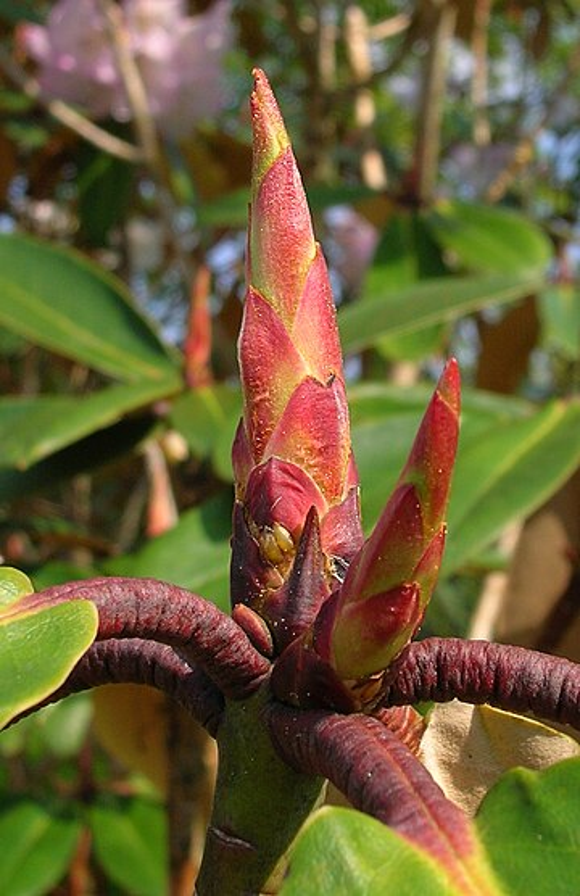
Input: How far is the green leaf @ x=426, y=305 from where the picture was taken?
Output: The green leaf @ x=426, y=305 sits about 46.5 cm away.
